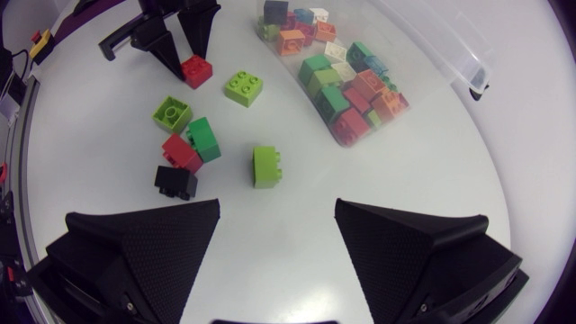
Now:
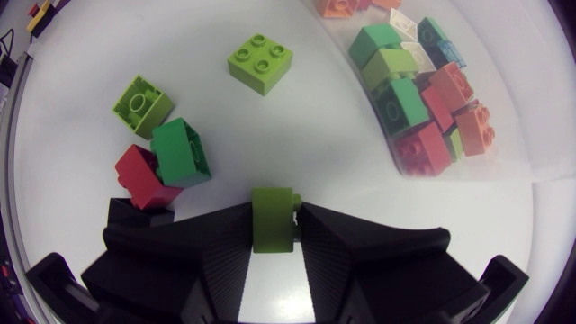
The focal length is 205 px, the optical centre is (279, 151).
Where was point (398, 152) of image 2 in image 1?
[335, 131]
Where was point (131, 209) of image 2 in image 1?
[175, 169]
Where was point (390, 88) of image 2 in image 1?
[322, 93]
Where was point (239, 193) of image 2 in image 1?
[239, 162]
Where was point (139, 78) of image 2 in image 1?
[169, 98]
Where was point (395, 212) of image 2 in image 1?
[341, 170]
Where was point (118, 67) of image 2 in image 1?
[142, 92]
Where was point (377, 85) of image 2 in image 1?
[316, 93]
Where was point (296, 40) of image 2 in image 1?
[265, 72]
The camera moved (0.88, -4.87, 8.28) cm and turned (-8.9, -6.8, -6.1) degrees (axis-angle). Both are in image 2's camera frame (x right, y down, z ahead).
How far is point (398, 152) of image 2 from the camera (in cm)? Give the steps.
Same point in image 1: (335, 131)
Lens distortion: too large to triangulate
Depth by eye ≈ 12.6 cm
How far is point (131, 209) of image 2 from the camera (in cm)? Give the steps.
Same point in image 1: (175, 169)
Lens distortion: too large to triangulate
Depth by eye ≈ 8.4 cm
